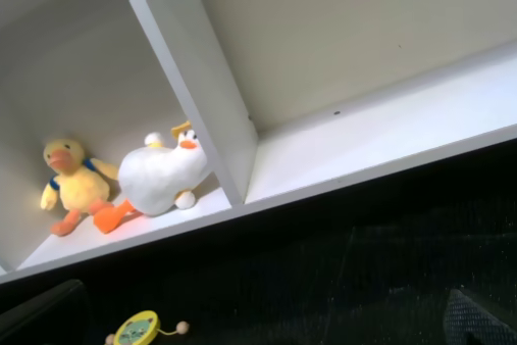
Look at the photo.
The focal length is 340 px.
Coming at the yellow duck plush seen at [79, 185] from the same side as the white goose plush seen at [162, 171]: is that the left or right in the camera image?
Answer:
Right
Mirror the photo across its vertical centre line. From the white goose plush seen at [162, 171], which way is the yellow duck plush seen at [79, 185] now, right or left?
Answer:
Right
